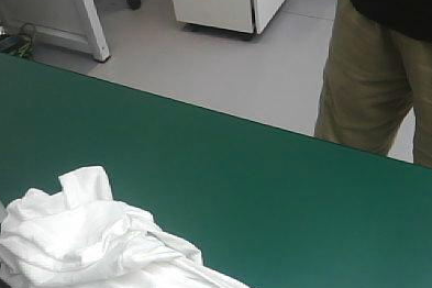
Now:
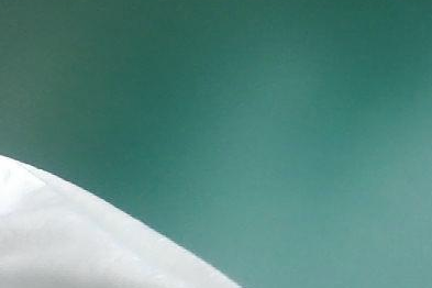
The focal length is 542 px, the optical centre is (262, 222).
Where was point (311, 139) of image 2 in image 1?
[324, 281]
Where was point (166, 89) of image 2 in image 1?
[228, 260]
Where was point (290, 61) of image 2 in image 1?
[309, 232]
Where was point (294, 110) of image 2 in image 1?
[312, 264]
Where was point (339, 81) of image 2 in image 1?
[343, 242]
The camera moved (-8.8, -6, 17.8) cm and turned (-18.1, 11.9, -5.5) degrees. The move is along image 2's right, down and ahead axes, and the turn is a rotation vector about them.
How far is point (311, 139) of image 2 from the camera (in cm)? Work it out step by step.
In image 1: (324, 281)
Lens distortion: small
Corrected for the turn = (324, 281) rotated by (18.1, -11.9, 5.5) degrees = (213, 108)
Disparity in x = 213 - 311 = -98 px
Pixels from centre = 213 - 262 = -49 px
Depth = (focal length * move right - pixels from centre * move ahead) / disparity = (542 * (-8.8) - (-49) * 17.8) / (-98) = (-4769.6 - (-872.2)) / (-98) = -3897.4 / (-98) = 39.8 cm
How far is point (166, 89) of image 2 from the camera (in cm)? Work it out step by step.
In image 1: (228, 260)
Lens distortion: small
Corrected for the turn = (228, 260) rotated by (18.1, -11.9, 5.5) degrees = (113, 74)
Disparity in x = 113 - 166 = -53 px
Pixels from centre = 113 - 262 = -149 px
Depth = (focal length * move right - pixels from centre * move ahead) / disparity = (542 * (-8.8) - (-149) * 17.8) / (-53) = (-4769.6 - (-2652.2)) / (-53) = -2117.4 / (-53) = 40.0 cm
